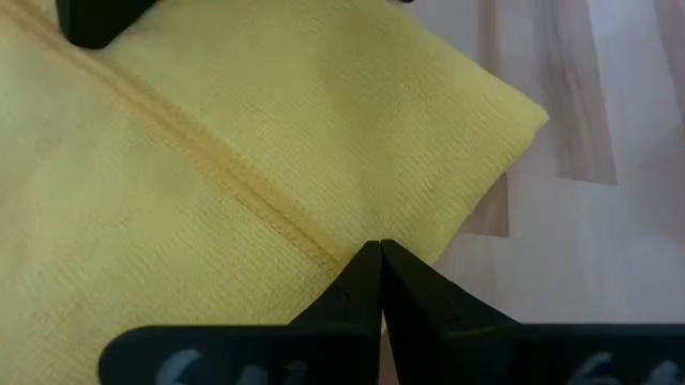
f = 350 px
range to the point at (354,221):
113mm
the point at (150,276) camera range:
105mm
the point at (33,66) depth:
123mm
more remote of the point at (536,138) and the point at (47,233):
The point at (536,138)
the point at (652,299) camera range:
114mm
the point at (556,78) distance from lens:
141mm
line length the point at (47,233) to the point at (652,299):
196mm
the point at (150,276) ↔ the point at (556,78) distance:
167mm
